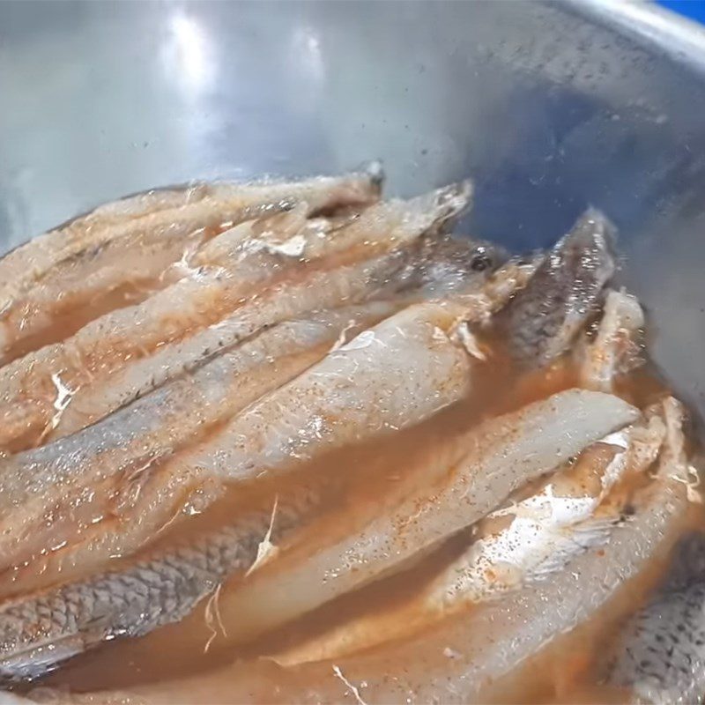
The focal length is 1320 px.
**depth of the fish located at (181,487)
Round it. Tell me briefly.**
Around 16 in.

**What's the difference between how far point (367,104) is and how far the fish fin located at (574,545) is from the camera? Round it. Tell me briefly.**
About 5 in further away.

**Find out if the fish fillet located at (429,506) is farther than 8 in from the camera**
Yes

